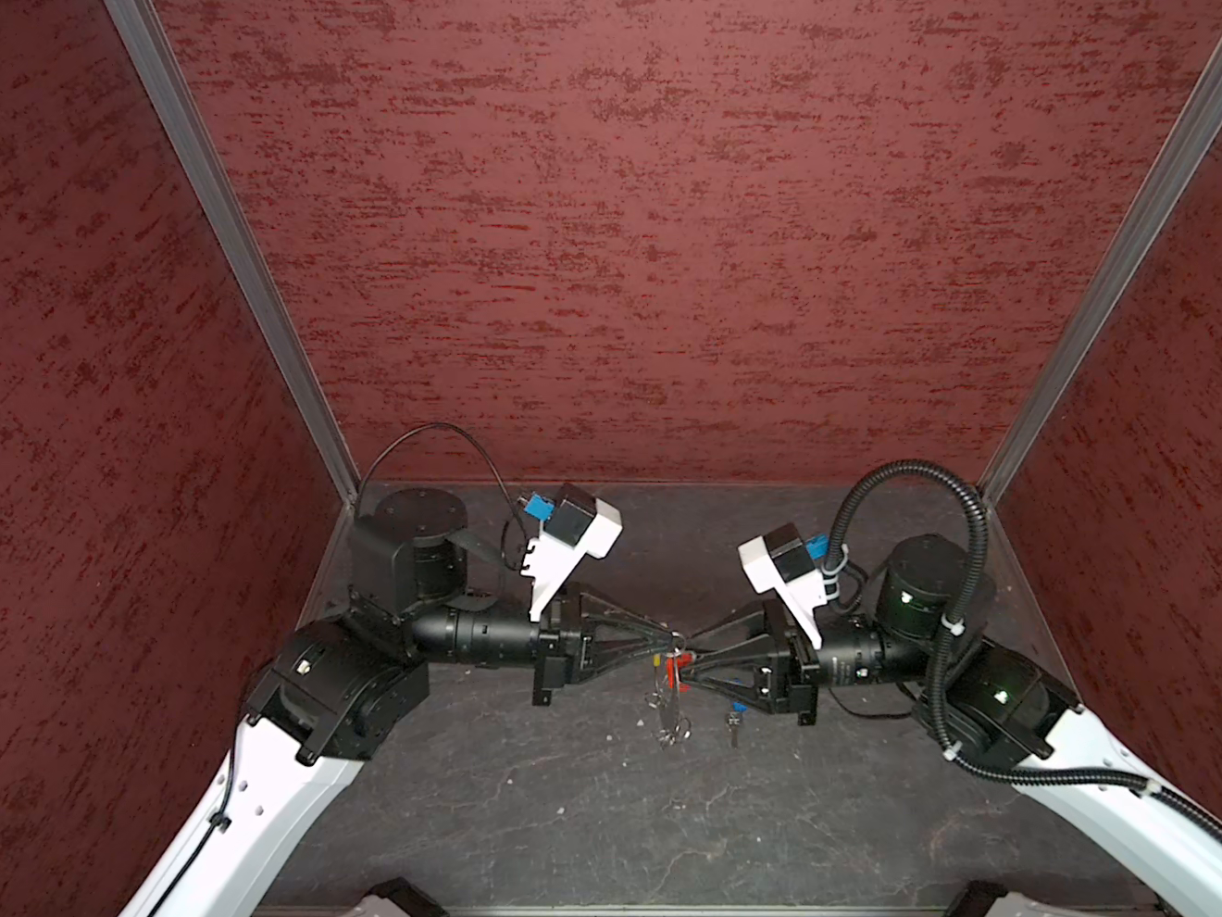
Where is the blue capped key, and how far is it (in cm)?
(738, 709), 95.1 cm
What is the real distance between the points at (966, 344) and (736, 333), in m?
0.364
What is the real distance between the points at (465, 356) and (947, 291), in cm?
73.2
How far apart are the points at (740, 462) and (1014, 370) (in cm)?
46.5
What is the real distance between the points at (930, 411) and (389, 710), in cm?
102.9
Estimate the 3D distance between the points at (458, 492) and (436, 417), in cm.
14.2
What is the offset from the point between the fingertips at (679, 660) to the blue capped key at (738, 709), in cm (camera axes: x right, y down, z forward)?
10.6, 13.5, 40.7
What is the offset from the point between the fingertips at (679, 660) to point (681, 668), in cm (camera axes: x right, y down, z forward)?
0.1, 0.4, -1.3
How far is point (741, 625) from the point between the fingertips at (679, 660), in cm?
5.7
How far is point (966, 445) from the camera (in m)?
1.206
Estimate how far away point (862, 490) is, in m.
0.431
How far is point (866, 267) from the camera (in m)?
0.941
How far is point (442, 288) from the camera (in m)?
0.968
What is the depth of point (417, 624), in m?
0.461
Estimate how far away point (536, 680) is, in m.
0.460
